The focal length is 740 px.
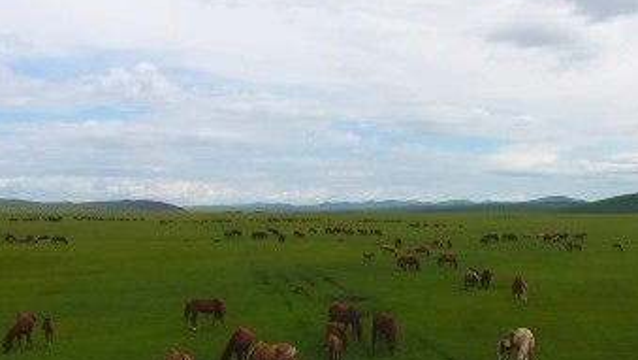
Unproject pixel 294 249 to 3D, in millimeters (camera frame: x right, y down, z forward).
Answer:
(-2006, 6283, 67001)

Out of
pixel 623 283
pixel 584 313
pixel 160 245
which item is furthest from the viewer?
pixel 160 245

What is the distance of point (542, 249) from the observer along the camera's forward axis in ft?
217

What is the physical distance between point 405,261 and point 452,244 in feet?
82.2

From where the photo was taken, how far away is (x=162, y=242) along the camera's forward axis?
79765 millimetres

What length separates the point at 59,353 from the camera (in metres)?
28.0

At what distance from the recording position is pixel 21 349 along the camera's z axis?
2919 centimetres

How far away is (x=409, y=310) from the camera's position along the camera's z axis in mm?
34400

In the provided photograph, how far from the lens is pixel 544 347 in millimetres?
25848

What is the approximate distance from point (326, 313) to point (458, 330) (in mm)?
7135

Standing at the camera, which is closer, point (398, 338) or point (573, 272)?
point (398, 338)

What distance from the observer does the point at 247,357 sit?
2332 centimetres

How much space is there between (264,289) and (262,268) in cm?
1022

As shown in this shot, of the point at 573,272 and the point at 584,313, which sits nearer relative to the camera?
the point at 584,313

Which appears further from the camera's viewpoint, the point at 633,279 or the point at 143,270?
the point at 143,270

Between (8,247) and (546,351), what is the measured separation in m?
56.1

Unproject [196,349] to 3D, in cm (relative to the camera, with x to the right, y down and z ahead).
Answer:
(-436, 623, 2786)

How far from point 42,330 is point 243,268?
21300 millimetres

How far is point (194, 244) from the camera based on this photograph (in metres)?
76.9

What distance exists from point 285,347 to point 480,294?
18.3 metres

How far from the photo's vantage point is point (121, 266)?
55.4 meters

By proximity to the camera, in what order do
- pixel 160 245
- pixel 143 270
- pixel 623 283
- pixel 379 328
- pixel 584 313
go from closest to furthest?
pixel 379 328 → pixel 584 313 → pixel 623 283 → pixel 143 270 → pixel 160 245

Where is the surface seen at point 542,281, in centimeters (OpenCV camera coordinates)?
(1343, 612, 4276)
